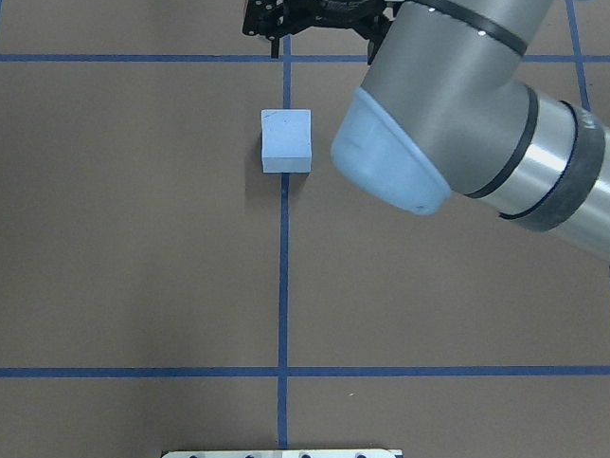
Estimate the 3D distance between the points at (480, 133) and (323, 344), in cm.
47.8
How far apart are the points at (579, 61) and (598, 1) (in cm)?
10.4
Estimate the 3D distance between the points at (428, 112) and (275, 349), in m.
0.49
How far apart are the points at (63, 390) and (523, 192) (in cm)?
59.5
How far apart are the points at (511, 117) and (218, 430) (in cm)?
54.1
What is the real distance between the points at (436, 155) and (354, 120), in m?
0.05
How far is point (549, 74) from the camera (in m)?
0.90
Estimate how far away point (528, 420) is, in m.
0.74
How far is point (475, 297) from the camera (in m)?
0.79
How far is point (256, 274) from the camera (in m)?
0.80
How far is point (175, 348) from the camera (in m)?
0.77
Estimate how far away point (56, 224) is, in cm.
81.7
